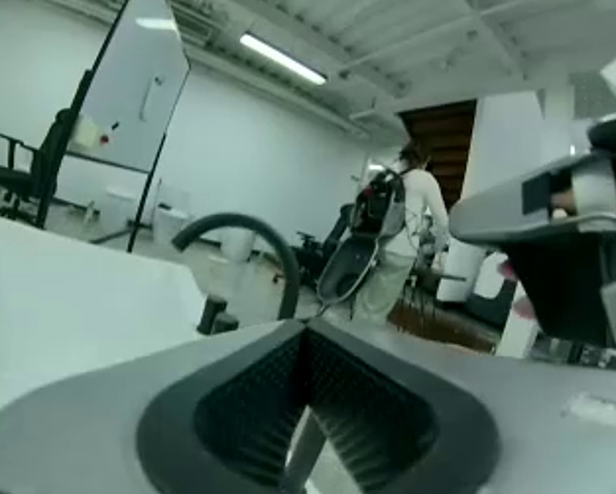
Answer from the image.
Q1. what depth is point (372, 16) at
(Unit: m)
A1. 2.259 m

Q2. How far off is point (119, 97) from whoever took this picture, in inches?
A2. 42.7 in

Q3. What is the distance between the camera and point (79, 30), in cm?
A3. 250.5 cm

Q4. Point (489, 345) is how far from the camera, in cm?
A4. 230.1 cm

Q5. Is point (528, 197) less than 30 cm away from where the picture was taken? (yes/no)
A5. yes

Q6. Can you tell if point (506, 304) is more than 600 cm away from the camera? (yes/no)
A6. no

